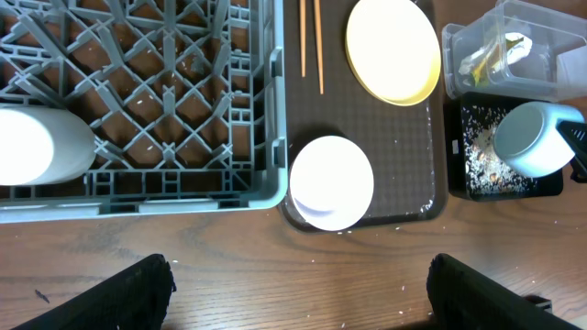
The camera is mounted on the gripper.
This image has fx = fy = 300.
The Euclidean distance from the gripper fingertips to the black tray at pixel (396, 132) is 42.6 cm.
The straight-line distance between the gripper tips and the white cup at pixel (48, 156) is 23.4 cm.
